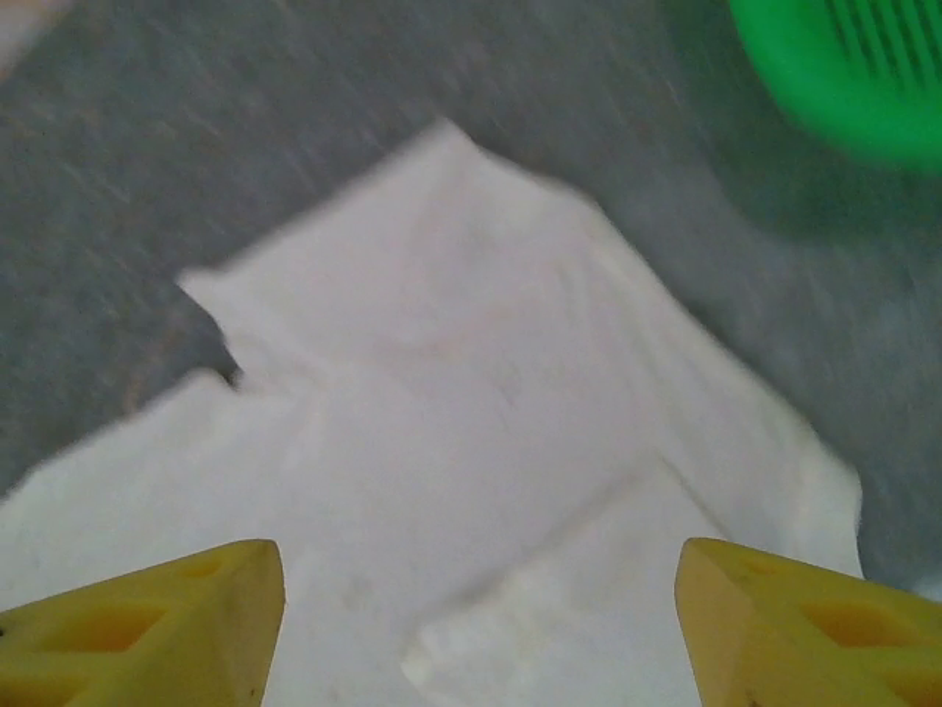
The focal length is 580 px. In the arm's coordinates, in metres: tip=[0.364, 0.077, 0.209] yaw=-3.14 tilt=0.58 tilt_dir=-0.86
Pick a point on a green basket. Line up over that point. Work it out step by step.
Green basket: at (845, 74)
Spot straight below the gripper: (637, 413)
Offset right in the picture ≈ 0.067 m
Offset up in the picture ≈ 0.108 m
Picture right, in the arm's axes = (cos(yaw), sin(yaw)) = (cos(-3.14), sin(-3.14)) = (-1.000, -0.002)
Picture up, in the arm's axes = (-sin(yaw), cos(yaw)) = (0.002, -1.000)
Move = offset right · picture right + offset up · picture up = 0.067 · (-1.000, -0.002) + 0.108 · (0.002, -1.000) = (-0.067, -0.108) m
New position = tip + move = (0.364, 0.077) + (-0.067, -0.108) = (0.297, -0.031) m
Distance to move = √((-0.067)² + (-0.108)²) = 0.127 m
Lined up before moving (within 0.02 m)? 0.127 ≥ 0.02, so no
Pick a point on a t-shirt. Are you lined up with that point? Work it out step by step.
T-shirt: at (486, 427)
Spot straight below the gripper: (637, 413)
Offset right in the picture ≈ -0.075 m
Offset up in the picture ≈ -0.011 m
Picture right, in the arm's axes = (cos(yaw), sin(yaw)) = (cos(-3.14), sin(-3.14)) = (-1.000, -0.002)
Picture up, in the arm's axes = (-sin(yaw), cos(yaw)) = (0.002, -1.000)
Move = offset right · picture right + offset up · picture up = -0.075 · (-1.000, -0.002) + (-0.011) · (0.002, -1.000) = (0.075, 0.011) m
New position = tip + move = (0.364, 0.077) + (0.075, 0.011) = (0.439, 0.088) m
Distance to move = √(0.075² + 0.011²) = 0.076 m
Lined up (within 0.02 m)? 0.076 ≥ 0.02, so no
